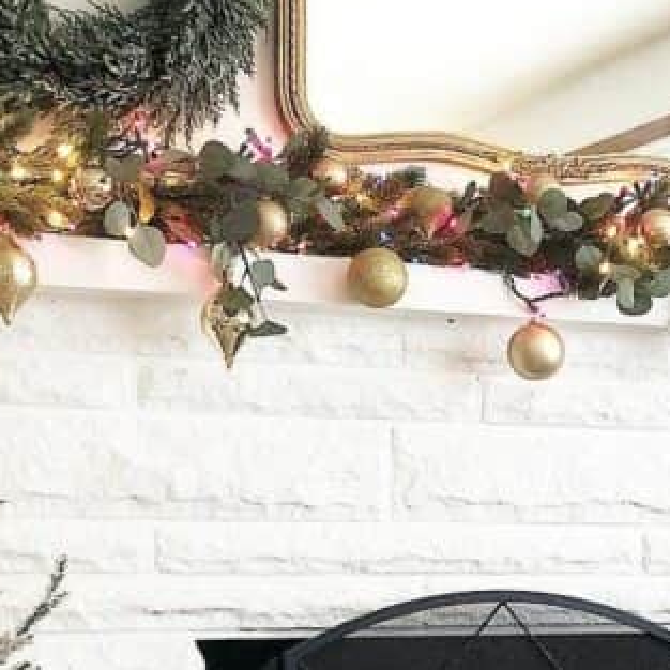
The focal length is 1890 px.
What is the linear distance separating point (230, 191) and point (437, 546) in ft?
1.72

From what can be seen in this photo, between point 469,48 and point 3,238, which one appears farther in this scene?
point 469,48

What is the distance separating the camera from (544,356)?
2395mm

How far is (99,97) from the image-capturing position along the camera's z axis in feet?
7.73

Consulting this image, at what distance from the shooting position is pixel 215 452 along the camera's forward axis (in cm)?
233

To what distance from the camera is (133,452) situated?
2.30 m

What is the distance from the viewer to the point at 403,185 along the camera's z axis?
7.84 ft

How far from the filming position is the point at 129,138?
236cm

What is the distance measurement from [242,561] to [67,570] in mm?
214

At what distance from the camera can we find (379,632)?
234 cm

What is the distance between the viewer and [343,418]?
2.39 meters

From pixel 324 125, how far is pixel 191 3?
0.22 meters

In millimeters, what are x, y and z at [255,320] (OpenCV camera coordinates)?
(-93, -17, 2276)

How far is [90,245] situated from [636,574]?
0.84 metres

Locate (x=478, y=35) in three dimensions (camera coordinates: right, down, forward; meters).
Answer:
(0.19, -0.40, 2.56)

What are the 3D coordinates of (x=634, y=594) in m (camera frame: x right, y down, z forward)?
(0.40, 0.34, 2.49)

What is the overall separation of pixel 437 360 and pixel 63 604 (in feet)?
1.86

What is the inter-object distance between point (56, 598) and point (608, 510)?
79 centimetres

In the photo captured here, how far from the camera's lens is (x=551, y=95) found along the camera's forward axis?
2.59 m
